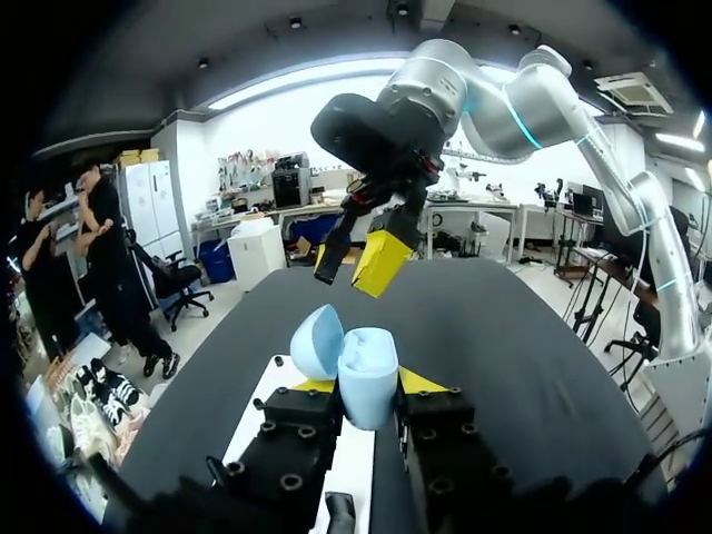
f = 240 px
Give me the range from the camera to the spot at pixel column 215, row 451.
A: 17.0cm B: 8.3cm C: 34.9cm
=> A
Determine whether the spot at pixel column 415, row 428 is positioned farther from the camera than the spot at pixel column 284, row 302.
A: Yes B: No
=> B
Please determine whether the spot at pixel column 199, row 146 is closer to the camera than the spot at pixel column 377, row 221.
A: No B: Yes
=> A
